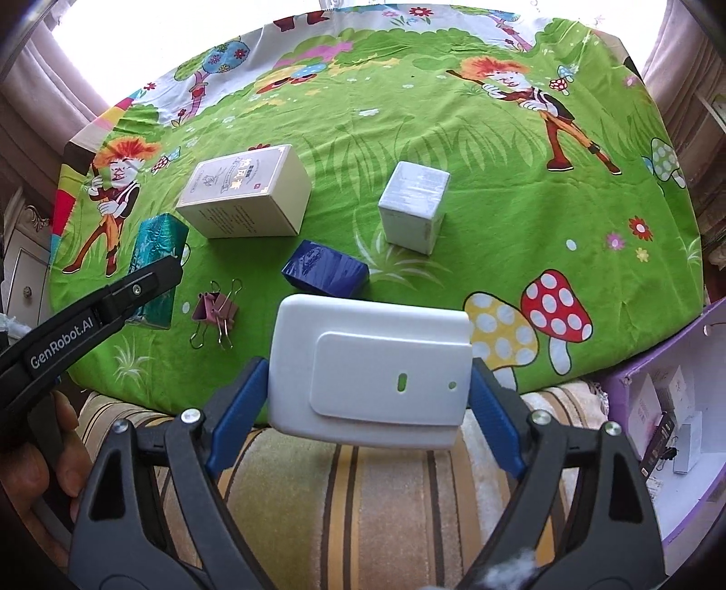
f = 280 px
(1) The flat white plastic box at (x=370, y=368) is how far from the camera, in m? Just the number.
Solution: 0.102
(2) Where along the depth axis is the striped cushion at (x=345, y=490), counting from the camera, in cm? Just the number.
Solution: 9.8
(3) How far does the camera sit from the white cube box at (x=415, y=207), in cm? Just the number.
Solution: 15.2
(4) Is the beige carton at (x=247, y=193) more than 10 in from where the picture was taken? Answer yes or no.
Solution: No.
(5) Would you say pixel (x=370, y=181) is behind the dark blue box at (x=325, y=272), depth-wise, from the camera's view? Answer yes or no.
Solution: Yes.
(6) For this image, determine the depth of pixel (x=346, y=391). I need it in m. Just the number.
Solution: 0.100
